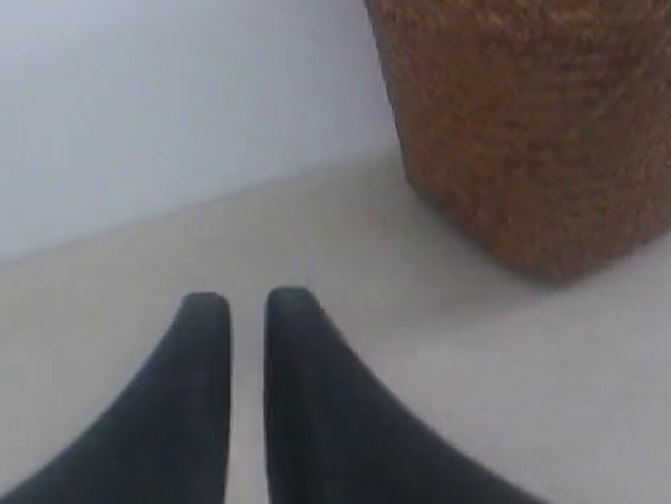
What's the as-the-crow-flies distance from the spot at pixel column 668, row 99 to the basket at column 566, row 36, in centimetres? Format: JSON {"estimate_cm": 8.4}
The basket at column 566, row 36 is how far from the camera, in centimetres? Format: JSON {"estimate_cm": 44.7}
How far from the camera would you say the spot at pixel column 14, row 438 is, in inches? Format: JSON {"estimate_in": 20.8}
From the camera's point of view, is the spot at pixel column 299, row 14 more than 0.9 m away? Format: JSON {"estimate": false}
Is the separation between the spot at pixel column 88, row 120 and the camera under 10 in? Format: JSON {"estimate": false}
